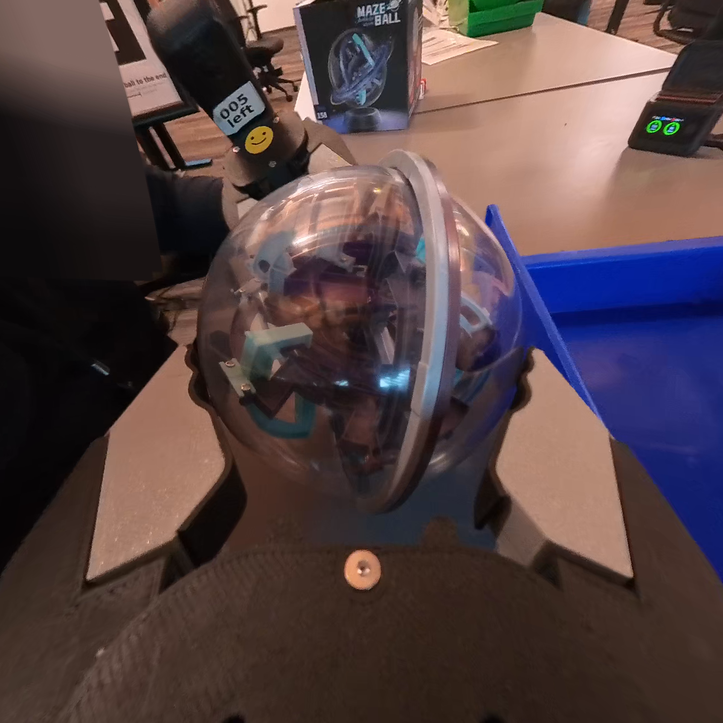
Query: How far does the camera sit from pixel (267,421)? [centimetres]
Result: 10.6 centimeters
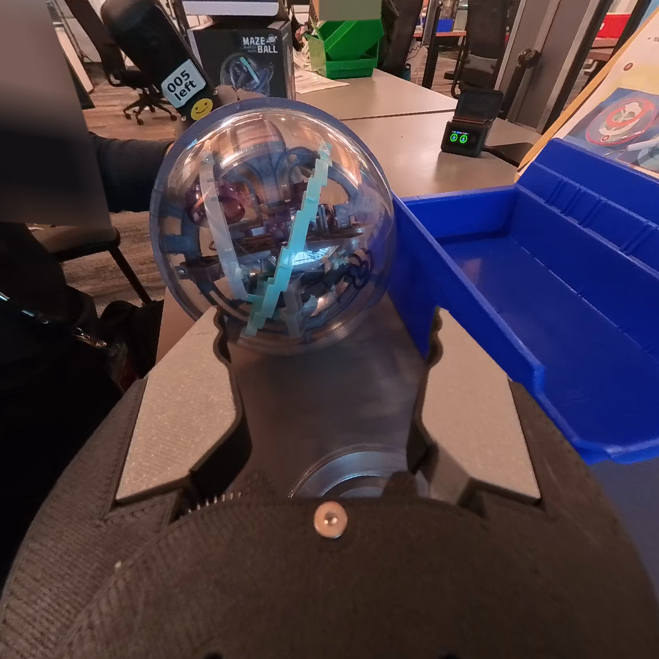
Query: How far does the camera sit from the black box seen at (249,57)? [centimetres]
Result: 53.1 centimeters
